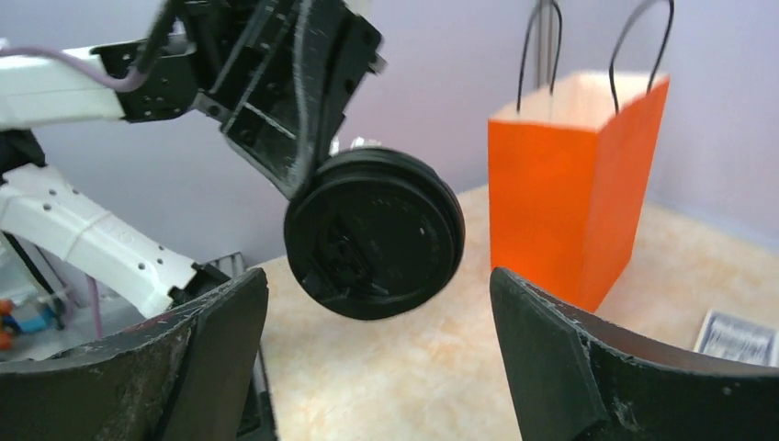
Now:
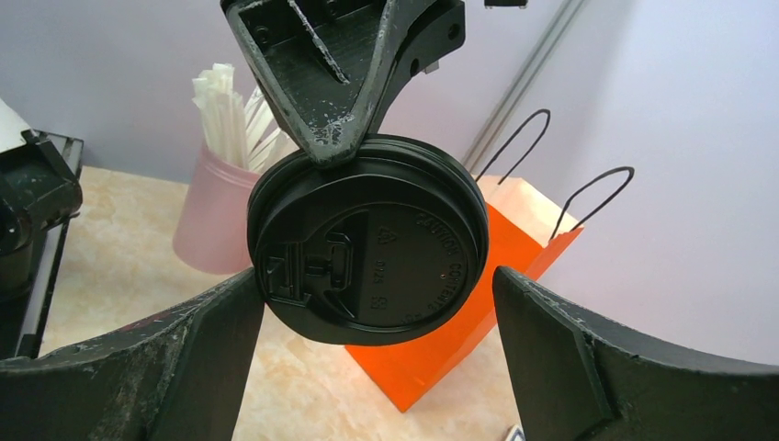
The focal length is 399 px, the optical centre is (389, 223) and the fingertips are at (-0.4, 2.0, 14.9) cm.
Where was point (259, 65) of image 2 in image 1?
[247, 159]
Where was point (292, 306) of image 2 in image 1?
[339, 300]
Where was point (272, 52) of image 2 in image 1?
[258, 141]
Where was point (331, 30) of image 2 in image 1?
[284, 102]
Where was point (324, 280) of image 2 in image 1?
[348, 273]
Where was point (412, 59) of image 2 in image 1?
[342, 82]
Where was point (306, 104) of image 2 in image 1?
[278, 165]
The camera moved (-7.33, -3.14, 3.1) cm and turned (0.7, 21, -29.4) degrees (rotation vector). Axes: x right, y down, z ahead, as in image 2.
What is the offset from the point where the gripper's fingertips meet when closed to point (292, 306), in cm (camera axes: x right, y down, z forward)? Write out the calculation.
Same point in image 1: (339, 300)
Lens distortion: small
Corrected for the turn = (339, 300) rotated by (-0.7, -21, 29.4) degrees = (142, 236)
Shift in x = 142 − 292 = -150 px
Pixels from centre = 142 − 389 = -247 px
Depth = (focal length × move right − pixels from centre × move ahead) / shift = (399 × (-7.33) − (-247) × 3.1) / (-150) = (-2924.67 − (-765.7)) / (-150) = -2158.97 / (-150) = 14.4 cm
Right of the camera = (x − centre x) × depth / focal length = (292 − 389) × 14.4 / 399 = -3.5 cm
Down from the camera = (y − centre y) × depth / focal length = (306 − 223) × 14.4 / 399 = 3.0 cm
Offset = (right, down, depth) − fingertips = (-3.5, 3.0, 14.4) − (-0.4, 2.0, 14.9) = (-3.1, 1.0, -0.5) cm
If I closed now, would that point be between the fingertips? maybe
